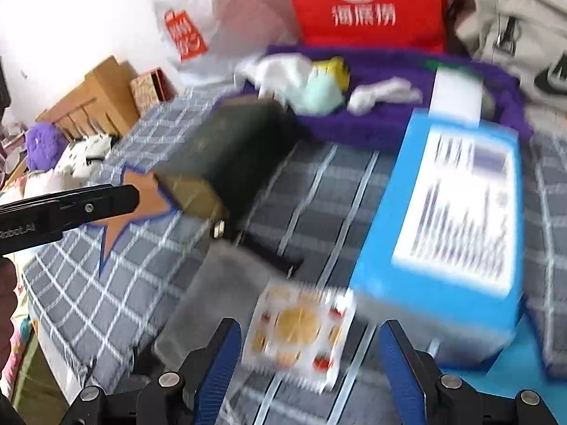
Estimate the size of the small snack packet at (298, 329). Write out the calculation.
Real size ≈ 6.1 cm
Edges: (286, 377), (310, 286)
Apparent size = sqrt((310 - 286)^2 + (377 - 286)^2) = 94 px
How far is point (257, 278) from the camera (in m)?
0.212
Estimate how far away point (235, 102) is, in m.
0.256
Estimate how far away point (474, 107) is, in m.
0.206
